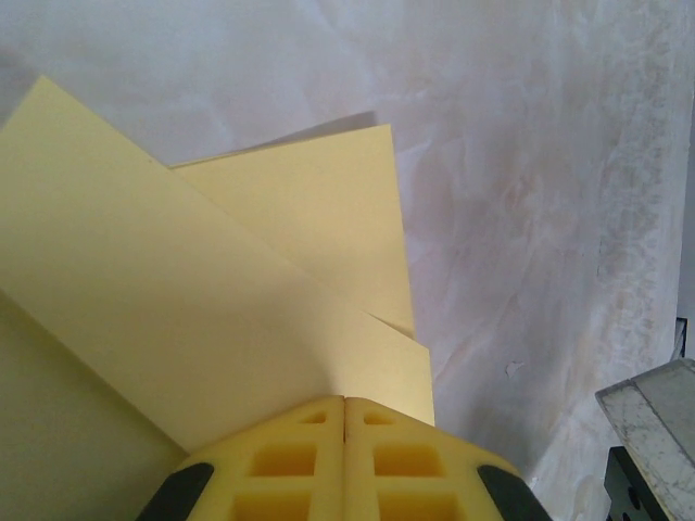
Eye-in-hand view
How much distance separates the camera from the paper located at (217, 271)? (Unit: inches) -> 2.9 in
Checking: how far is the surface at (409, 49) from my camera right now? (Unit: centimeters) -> 10.4 cm
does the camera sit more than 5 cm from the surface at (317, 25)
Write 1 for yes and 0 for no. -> 1
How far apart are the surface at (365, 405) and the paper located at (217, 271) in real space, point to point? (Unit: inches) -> 1.6 in
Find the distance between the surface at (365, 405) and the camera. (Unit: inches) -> 3.4 in
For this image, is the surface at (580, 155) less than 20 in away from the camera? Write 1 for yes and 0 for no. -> 1
